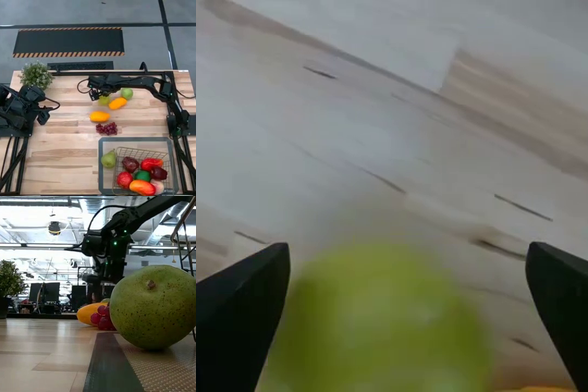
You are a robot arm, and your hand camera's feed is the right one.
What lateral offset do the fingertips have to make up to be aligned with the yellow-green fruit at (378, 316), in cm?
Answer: My estimate is 0.8 cm to the left.
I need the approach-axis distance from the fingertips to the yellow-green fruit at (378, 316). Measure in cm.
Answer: 2.8 cm from the fingertips.
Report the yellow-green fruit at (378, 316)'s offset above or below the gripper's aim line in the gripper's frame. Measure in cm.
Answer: About 4.5 cm down.
